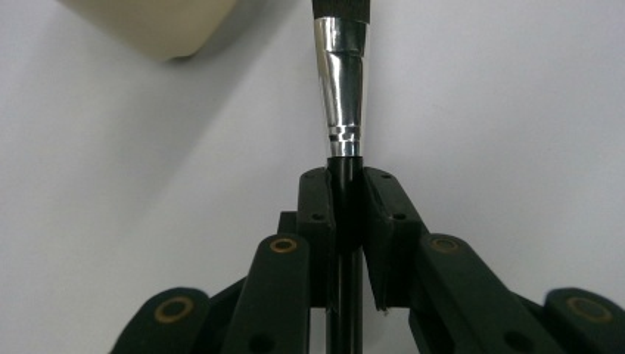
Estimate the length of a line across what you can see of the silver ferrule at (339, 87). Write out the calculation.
True size: about 1.3 cm
Endpoints: (322, 87), (366, 87)
Size in pixels = 366 - 322 = 44 px
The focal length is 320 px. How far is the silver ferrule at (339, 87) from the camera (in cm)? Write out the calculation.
Depth = focal length * true size / size in pixels = 320 * 1.3 / 44 = 9.5 cm
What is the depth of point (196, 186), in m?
0.13
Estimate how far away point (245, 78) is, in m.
0.13
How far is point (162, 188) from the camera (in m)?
0.13
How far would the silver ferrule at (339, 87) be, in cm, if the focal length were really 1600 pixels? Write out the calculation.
Depth = focal length * true size / size in pixels = 1600 * 1.3 / 44 = 47.3 cm
